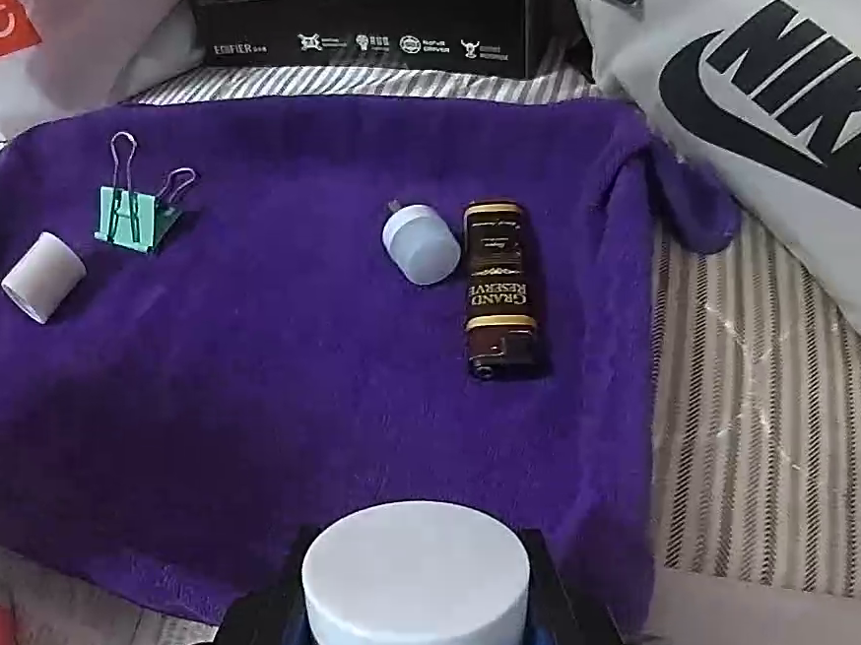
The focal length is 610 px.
**What does the brown lighter measure across?**
2.4 cm

**Across, is the small white cap at (419, 239) bigger than 1.2 cm? Reply YES or NO.**
YES

**Let me know the depth of the small white cap at (419, 239).**
20.9 cm

